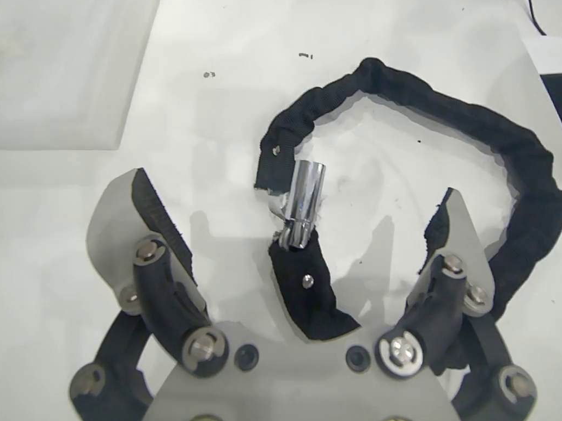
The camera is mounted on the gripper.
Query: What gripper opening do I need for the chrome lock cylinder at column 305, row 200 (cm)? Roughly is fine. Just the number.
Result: 2
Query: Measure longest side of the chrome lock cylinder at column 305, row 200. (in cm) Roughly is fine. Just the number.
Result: 5
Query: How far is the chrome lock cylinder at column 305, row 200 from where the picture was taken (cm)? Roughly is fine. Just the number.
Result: 15
